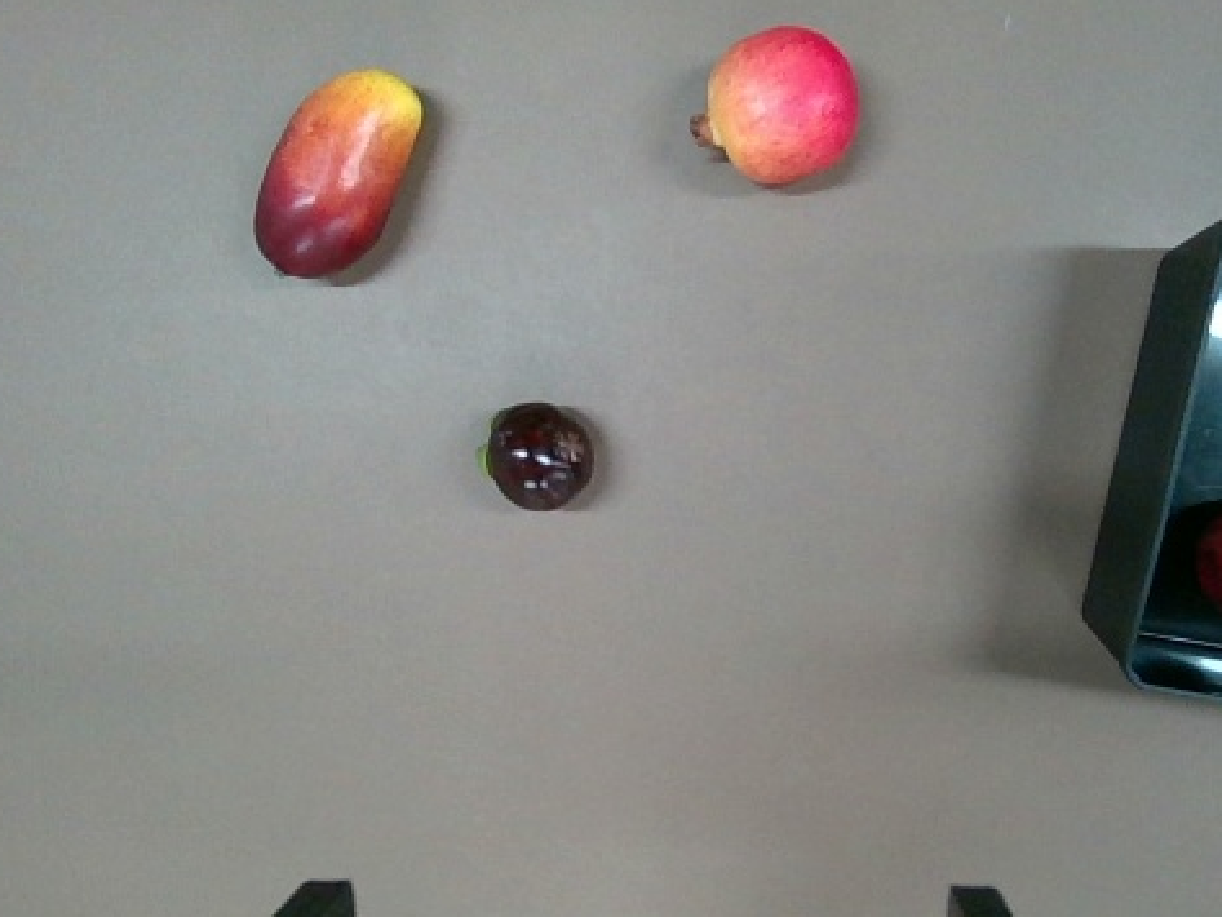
If the arms must not cross, with one working from the image's left and the other from its right, which object goes to the left arm, the dark plum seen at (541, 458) or the red-and-yellow mango-like fruit seen at (339, 158)? -> The red-and-yellow mango-like fruit
If you crop this photo from the bottom edge upward, is the dark plum the last of the two to be cut away, compared with the red-and-yellow mango-like fruit seen at (339, 158)? -> No
If you numbered the dark plum and the red-and-yellow mango-like fruit seen at (339, 158) from left to right, which would get number 1: the red-and-yellow mango-like fruit seen at (339, 158) or the dark plum? -> The red-and-yellow mango-like fruit
